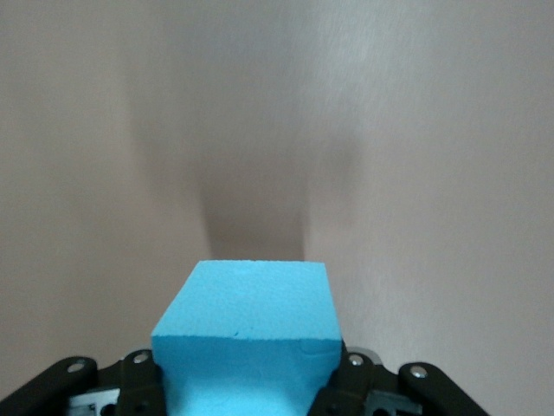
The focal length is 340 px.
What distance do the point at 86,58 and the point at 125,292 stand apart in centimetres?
16.2

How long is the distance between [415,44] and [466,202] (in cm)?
9.9

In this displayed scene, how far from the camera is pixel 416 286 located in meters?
0.215

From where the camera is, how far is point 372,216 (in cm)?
21.2

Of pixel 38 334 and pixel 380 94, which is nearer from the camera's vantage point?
pixel 380 94

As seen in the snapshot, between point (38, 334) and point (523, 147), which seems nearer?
point (523, 147)

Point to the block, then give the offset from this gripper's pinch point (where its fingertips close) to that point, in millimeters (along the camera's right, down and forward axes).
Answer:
(247, 303), offset (-1, -30, -46)

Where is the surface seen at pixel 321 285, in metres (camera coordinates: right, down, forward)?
(0.016, 0.029, 0.132)

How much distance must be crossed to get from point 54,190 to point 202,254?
11.7 centimetres

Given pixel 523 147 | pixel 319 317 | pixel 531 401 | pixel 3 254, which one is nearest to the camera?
pixel 319 317

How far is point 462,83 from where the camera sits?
196 millimetres

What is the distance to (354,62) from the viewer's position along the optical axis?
0.660ft

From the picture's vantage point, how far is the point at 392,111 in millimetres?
202

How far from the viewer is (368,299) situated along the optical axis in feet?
0.722

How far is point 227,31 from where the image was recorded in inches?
8.16

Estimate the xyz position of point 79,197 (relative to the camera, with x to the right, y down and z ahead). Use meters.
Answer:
(-0.142, -0.010, 0.236)

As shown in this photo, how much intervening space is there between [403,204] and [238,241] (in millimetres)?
109

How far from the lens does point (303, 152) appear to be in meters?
0.212
